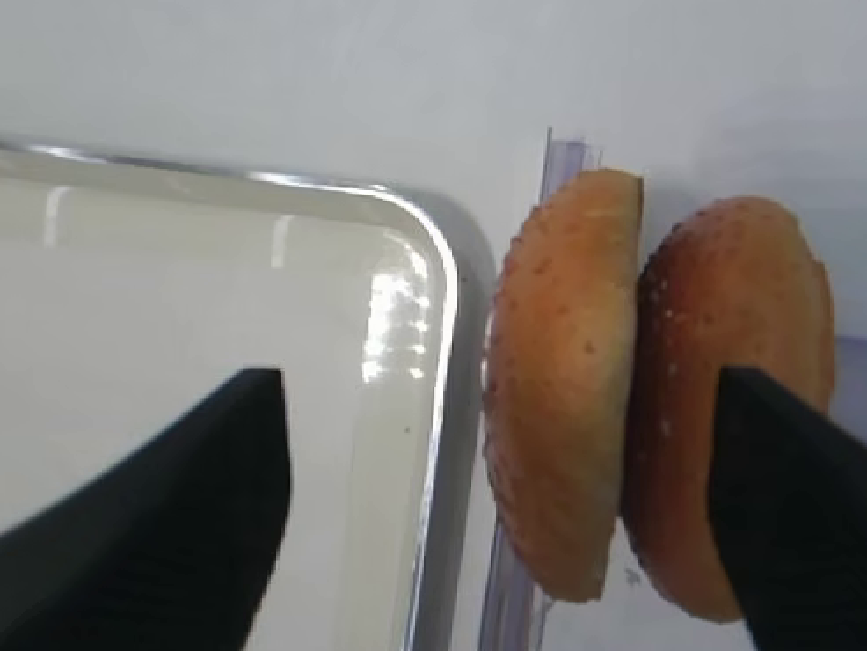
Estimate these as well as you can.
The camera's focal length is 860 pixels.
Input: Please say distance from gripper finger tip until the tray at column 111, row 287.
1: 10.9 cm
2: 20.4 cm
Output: 2
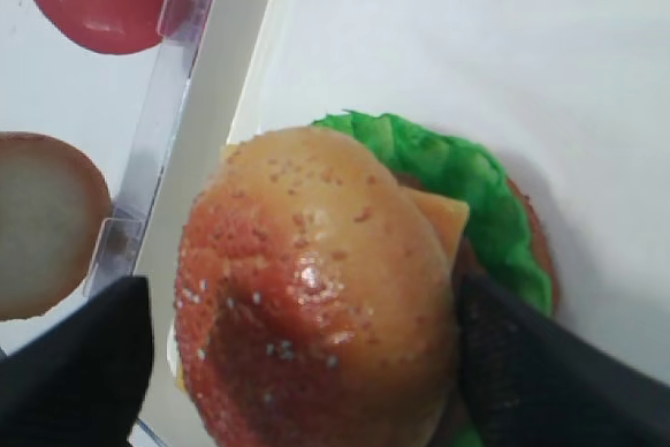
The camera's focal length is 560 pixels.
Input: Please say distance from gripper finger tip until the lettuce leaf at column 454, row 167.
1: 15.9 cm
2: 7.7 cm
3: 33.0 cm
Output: 2
